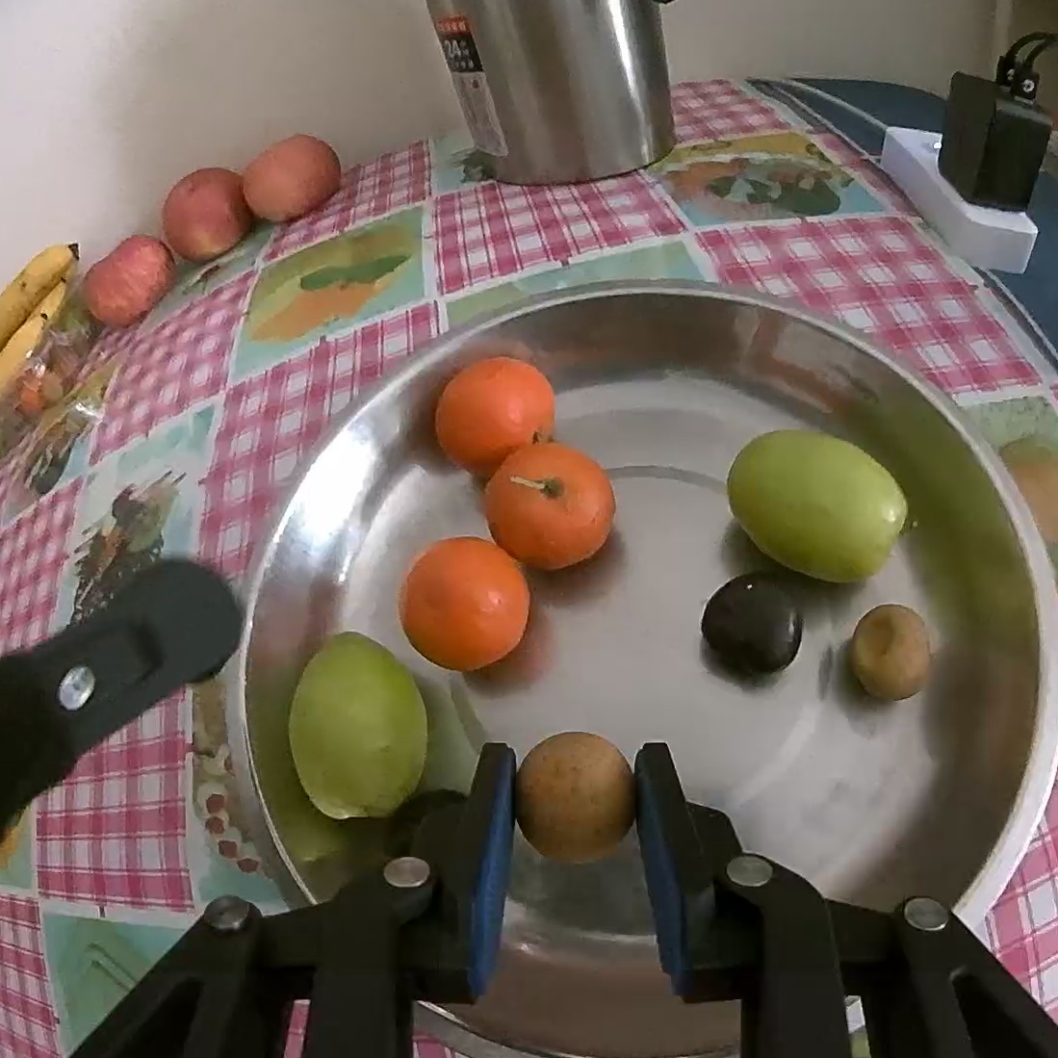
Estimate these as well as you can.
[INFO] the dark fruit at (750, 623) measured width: 2.6cm
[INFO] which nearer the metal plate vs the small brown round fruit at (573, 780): The small brown round fruit
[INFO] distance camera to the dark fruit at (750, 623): 14.6cm
